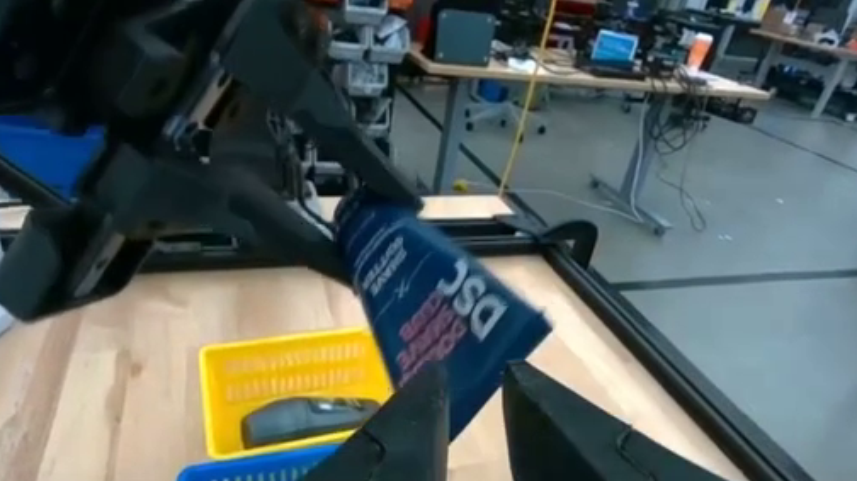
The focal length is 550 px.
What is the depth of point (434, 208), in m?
0.796
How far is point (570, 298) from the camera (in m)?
0.664
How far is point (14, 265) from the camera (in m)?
0.172
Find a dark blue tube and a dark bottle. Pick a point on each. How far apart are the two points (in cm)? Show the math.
Dark blue tube: at (425, 303), depth: about 14.5 cm
Dark bottle: at (306, 422), depth: about 39.1 cm
Offset across the image: about 12.3 cm
Depth offset = 39.1 - 14.5 = 24.6 cm
Straight-line distance = sqrt(offset across the image^2 + depth offset^2) = sqrt(12.3^2 + 24.6^2) = 27.5 cm
